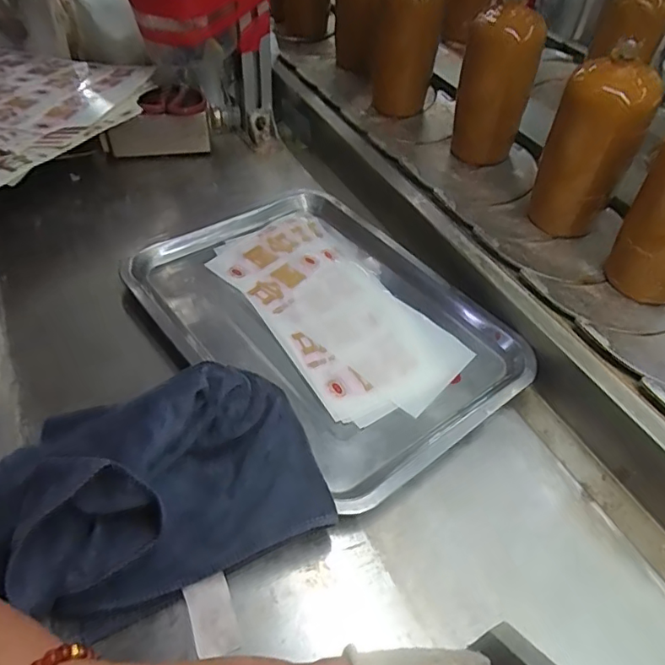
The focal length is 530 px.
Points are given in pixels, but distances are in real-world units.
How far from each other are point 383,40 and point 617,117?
1.316ft

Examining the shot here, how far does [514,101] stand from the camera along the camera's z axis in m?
0.640

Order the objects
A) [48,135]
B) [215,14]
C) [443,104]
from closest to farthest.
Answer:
[48,135], [215,14], [443,104]

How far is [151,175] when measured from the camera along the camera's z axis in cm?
68.3

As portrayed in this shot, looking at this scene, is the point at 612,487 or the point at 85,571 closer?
the point at 85,571

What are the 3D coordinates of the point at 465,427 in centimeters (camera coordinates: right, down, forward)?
(10.7, 7.7, 42.4)

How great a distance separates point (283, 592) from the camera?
34.2 centimetres

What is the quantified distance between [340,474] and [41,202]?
48.2 cm

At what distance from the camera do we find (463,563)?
0.368 metres

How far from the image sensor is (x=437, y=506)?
395 millimetres

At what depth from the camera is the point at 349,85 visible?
2.795 ft

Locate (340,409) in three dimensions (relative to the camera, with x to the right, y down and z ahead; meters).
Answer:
(0.007, 0.065, 0.441)

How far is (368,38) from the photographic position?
79.7 cm

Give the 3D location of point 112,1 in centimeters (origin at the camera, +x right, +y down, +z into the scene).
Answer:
(-30.1, -45.4, 72.1)

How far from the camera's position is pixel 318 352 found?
0.481 m

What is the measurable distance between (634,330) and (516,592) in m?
0.276

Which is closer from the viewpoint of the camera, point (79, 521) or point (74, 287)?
point (79, 521)

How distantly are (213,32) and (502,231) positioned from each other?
0.430 metres

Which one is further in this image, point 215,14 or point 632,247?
point 215,14

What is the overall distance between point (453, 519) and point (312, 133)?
60.1 centimetres

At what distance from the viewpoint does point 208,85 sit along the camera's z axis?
71.2 centimetres

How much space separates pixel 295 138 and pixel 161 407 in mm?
600

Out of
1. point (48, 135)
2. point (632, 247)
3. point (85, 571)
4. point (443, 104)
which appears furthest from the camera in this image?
point (443, 104)
